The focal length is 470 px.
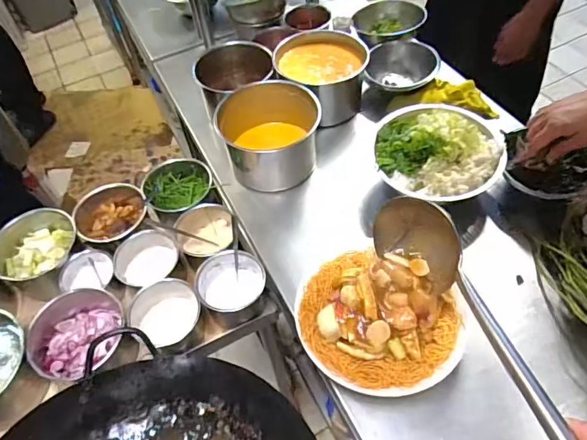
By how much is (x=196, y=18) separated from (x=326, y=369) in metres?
0.914

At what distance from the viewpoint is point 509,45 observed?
1.282 m

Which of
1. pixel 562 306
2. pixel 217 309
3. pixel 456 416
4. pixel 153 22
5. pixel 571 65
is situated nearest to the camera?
pixel 456 416

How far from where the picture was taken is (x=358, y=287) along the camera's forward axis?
2.203 feet

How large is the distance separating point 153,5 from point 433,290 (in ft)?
3.873

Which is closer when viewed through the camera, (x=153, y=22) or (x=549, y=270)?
(x=549, y=270)

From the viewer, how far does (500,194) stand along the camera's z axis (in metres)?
0.865

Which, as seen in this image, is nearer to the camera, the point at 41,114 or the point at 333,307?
the point at 333,307

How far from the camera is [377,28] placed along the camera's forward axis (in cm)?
115.9

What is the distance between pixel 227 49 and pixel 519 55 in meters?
0.815

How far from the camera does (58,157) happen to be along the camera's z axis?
2.119 metres

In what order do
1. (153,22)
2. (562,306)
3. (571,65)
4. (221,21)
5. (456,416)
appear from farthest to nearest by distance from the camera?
(571,65) > (153,22) > (221,21) > (562,306) > (456,416)

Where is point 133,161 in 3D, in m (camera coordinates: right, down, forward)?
(-0.708, -0.257, 2.089)

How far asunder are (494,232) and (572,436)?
0.479 m

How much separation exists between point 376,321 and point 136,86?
2142mm

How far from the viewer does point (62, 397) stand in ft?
2.128

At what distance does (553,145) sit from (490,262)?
212mm

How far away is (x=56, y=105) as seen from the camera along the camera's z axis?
2.345 metres

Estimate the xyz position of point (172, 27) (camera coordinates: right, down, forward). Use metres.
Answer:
(-0.331, -0.529, 1.295)

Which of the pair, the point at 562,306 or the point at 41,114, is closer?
the point at 562,306

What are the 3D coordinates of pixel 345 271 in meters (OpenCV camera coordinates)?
(0.078, 0.078, 0.716)

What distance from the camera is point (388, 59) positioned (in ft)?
3.482

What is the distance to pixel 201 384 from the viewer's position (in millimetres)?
691
